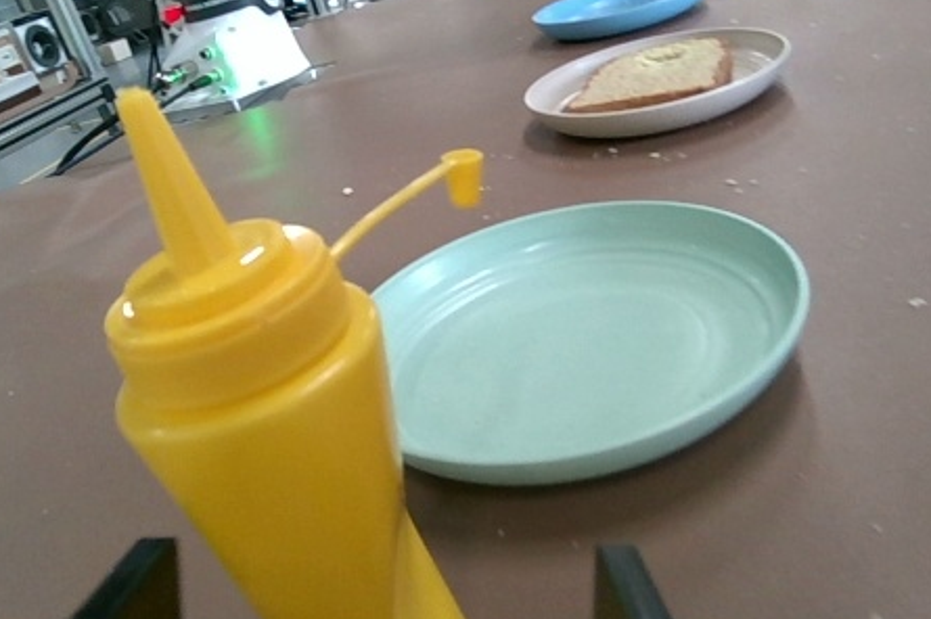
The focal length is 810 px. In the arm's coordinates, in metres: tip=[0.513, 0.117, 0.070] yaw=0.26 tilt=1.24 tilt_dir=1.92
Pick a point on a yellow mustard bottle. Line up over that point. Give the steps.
Yellow mustard bottle: pixel (293, 479)
Going straight down, the gripper lands at: (393, 567)
Error right in the picture ≈ -0.002 m
Error up in the picture ≈ -0.021 m, ignoring height (the point only appears above the landing spot because of the viewpoint)
Picture right, in the arm's axes = (cos(yaw), sin(yaw)) = (cos(0.26), sin(0.26)) = (0.966, 0.257)
Picture up, in the arm's axes = (-sin(yaw), cos(yaw)) = (-0.257, 0.966)
Move = error right × picture right + error up × picture up = -0.002 × (0.966, 0.257) + (-0.021) × (-0.257, 0.966) = (0.003, -0.021) m
Goal = tip + move = (0.513, 0.117) + (0.003, -0.021) = (0.516, 0.096) m
Length of the move = √(0.003² + (-0.021)²) = 0.021 m
Lined up before the move (within 0.02 m)? 0.021 ≥ 0.02, so no
